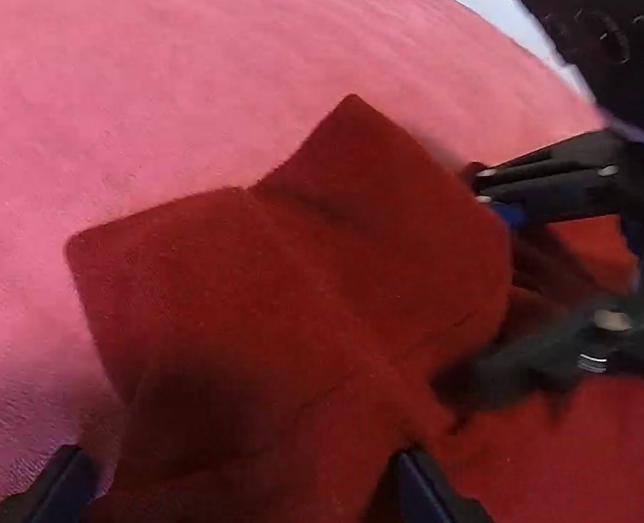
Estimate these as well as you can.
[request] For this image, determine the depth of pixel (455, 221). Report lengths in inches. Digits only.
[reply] 6.6
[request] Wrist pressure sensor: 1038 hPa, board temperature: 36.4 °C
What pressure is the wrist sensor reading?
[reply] 1038 hPa
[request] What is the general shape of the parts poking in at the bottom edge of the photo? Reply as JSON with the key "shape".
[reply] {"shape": "narrow and elongated"}
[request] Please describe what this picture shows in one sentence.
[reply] A dark red piece of fabric lies rumpled on a pink surface while a black robotic gripper reaches in from the right and two dark finger tips show at the bottom edge.
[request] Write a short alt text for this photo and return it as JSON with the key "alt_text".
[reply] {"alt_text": "Close view of black robot grippers around a rumpled dark red cloth on a pink surface"}
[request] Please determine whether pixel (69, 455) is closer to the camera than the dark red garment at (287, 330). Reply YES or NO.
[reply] YES.
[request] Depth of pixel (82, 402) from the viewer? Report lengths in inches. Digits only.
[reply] 4.8
